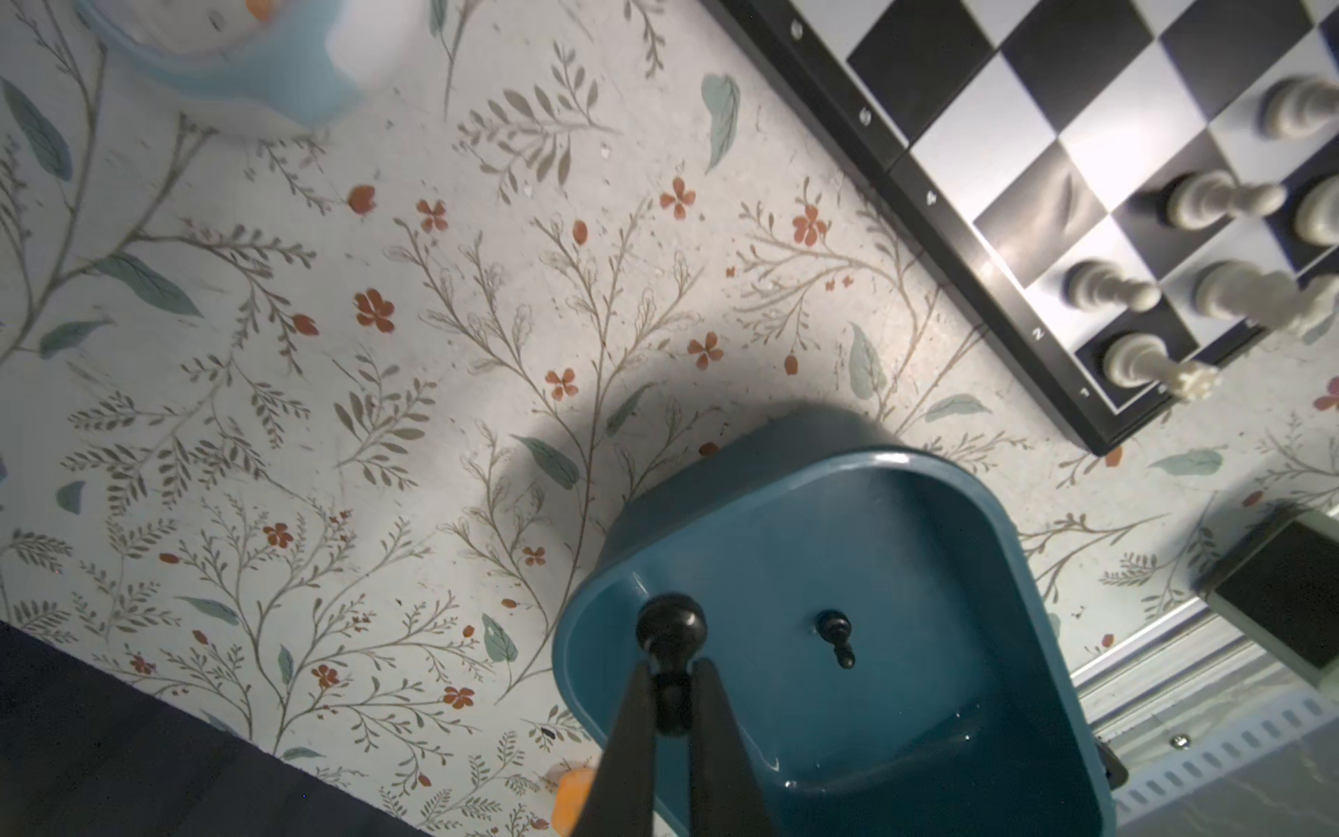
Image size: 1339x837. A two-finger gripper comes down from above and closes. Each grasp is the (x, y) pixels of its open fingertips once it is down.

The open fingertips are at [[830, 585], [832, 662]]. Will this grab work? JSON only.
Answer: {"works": true}

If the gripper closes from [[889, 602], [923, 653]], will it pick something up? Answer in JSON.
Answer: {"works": false, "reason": "misses"}

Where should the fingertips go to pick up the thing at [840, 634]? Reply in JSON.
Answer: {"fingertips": [[777, 641], [893, 614]]}

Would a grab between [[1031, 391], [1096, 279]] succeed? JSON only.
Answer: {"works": false, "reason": "misses"}

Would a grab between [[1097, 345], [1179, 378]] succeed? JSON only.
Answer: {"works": true}

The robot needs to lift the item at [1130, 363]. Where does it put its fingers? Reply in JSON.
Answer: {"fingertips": [[1071, 414], [1216, 301]]}

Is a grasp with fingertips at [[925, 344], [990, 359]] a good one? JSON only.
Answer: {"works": false, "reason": "misses"}

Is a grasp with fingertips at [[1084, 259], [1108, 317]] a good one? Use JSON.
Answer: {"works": true}

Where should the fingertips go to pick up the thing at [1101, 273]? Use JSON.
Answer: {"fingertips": [[1078, 341], [1119, 226]]}

